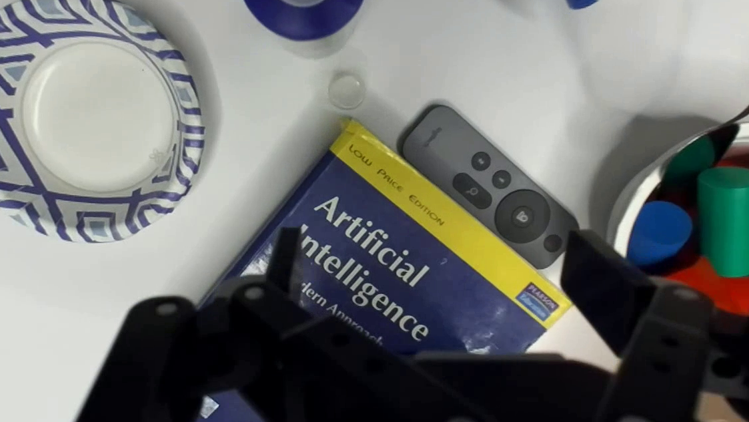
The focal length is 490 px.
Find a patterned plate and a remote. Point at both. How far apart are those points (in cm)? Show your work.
Patterned plate: at (76, 205), depth ≈ 32.0 cm
Remote: at (489, 183), depth ≈ 33.4 cm
Offset in the image plane ≈ 27.4 cm
Depth offset = 33.4 - 32.0 = 1.4 cm
Distance = √(offset in the image plane² + depth offset²) = √(27.4² + 1.4²) = 27.4 cm
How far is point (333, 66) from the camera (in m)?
0.322
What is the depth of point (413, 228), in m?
0.300
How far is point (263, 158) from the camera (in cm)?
33.5
